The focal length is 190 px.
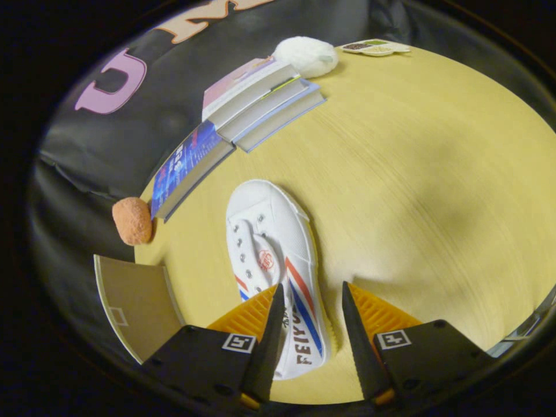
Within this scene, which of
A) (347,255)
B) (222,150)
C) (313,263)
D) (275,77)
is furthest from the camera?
(222,150)

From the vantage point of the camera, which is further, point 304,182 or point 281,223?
point 304,182

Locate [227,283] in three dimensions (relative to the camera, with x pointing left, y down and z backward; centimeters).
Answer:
(7.4, 11.8, -24.1)

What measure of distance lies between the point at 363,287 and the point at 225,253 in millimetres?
190

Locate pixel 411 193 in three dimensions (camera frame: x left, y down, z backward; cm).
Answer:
(-12.9, -1.9, -15.3)

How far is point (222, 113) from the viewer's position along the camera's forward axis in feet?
0.81

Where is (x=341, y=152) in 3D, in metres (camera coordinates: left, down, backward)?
(-0.074, -0.078, -0.210)

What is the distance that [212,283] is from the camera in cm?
25.9

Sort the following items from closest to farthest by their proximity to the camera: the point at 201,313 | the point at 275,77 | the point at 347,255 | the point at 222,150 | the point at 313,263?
1. the point at 313,263
2. the point at 347,255
3. the point at 275,77
4. the point at 201,313
5. the point at 222,150

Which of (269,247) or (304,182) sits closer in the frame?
(269,247)

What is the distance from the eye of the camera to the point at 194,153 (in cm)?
34.3

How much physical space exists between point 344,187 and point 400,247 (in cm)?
9.2

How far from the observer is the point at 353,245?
17.0cm

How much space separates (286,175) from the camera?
0.24m

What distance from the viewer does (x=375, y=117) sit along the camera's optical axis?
0.659 feet

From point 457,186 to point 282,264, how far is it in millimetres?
195

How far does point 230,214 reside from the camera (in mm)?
212

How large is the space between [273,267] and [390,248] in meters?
0.11

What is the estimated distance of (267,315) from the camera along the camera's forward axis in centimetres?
9.6

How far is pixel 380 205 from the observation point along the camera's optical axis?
0.17 meters

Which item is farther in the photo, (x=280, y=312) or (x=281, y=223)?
(x=281, y=223)

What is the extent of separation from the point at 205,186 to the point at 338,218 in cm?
25.6

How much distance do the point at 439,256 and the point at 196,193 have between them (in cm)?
39.2
